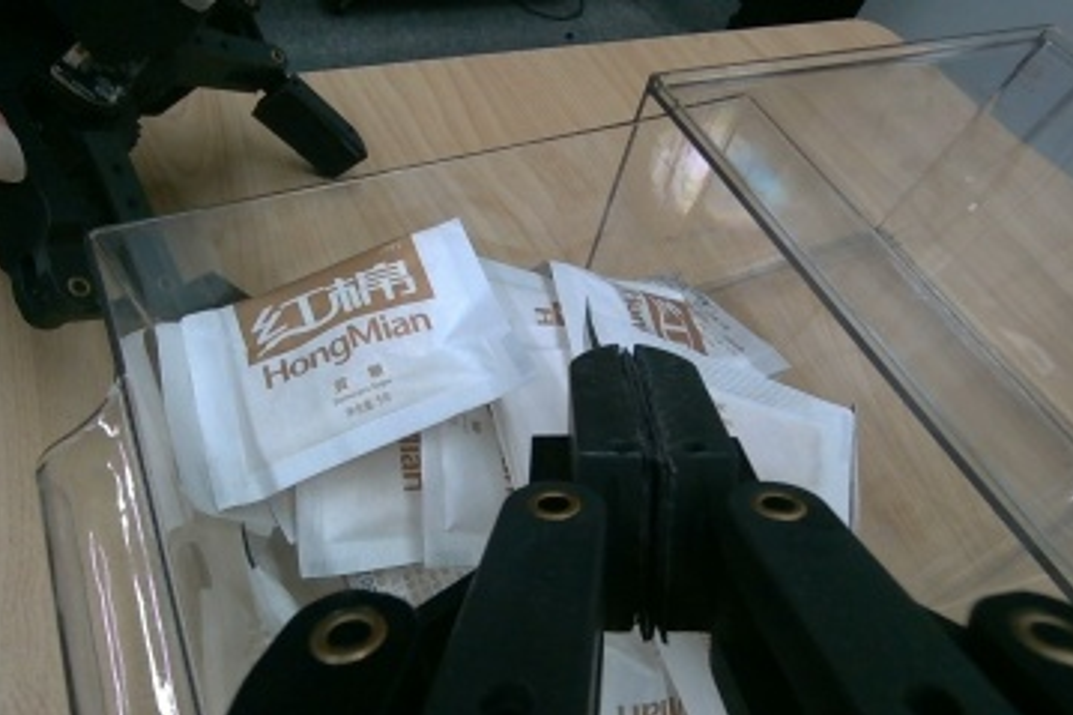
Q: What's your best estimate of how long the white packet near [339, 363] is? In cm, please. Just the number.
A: 6.7
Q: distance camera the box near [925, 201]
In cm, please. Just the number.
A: 30.9
